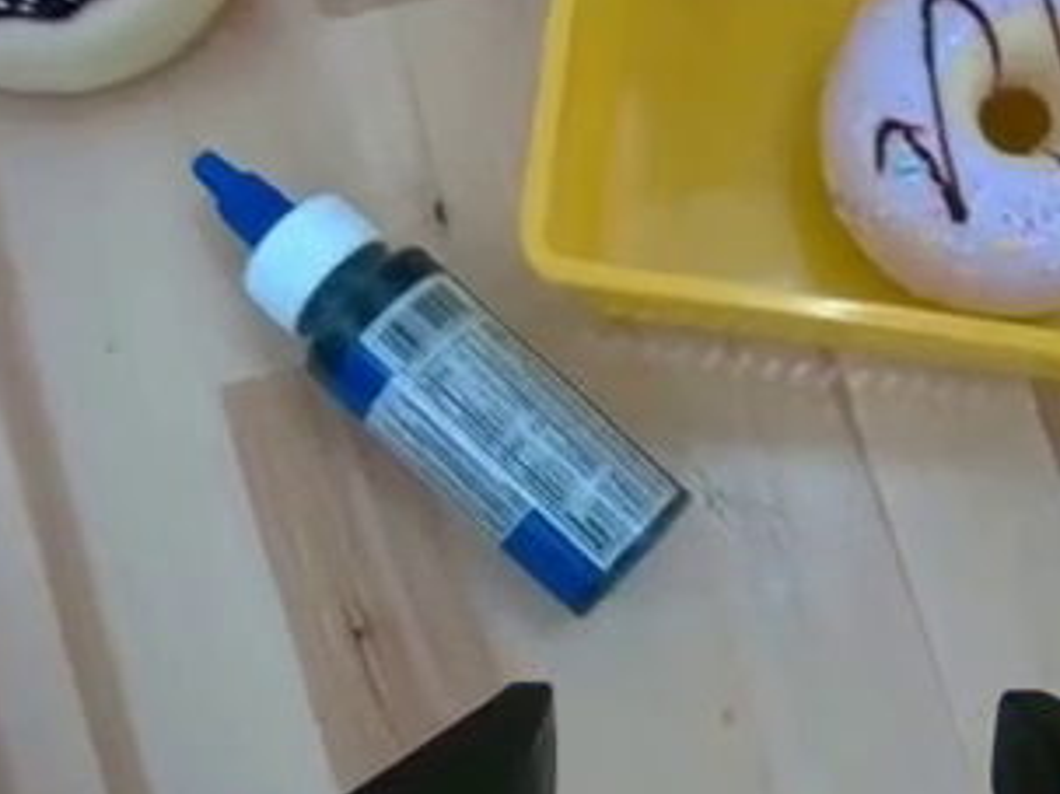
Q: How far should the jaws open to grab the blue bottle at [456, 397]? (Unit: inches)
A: 1.2 in.
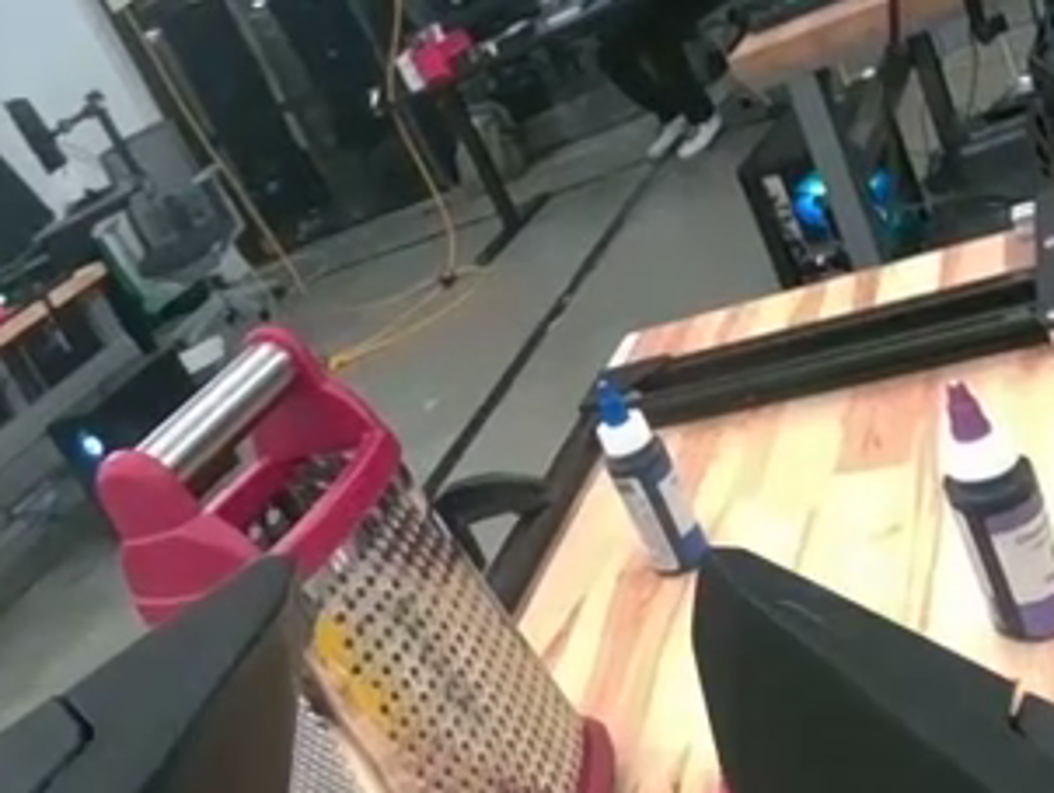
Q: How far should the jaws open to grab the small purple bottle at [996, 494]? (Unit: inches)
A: 1.3 in.
